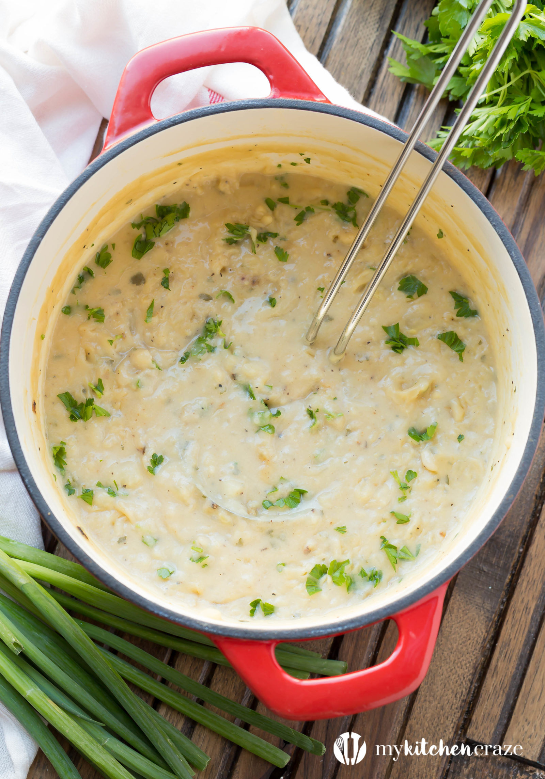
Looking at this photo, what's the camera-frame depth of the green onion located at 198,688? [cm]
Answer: Approximately 47.3 cm.
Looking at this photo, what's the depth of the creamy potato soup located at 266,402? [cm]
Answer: Approximately 48.6 cm.
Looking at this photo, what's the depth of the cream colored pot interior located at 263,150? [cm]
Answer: Approximately 49.1 cm.
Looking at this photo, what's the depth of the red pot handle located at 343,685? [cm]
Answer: Approximately 41.1 cm.
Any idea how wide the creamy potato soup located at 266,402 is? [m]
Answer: Approximately 0.231 m.
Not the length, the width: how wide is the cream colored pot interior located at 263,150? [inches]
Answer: Approximately 9.8 in.
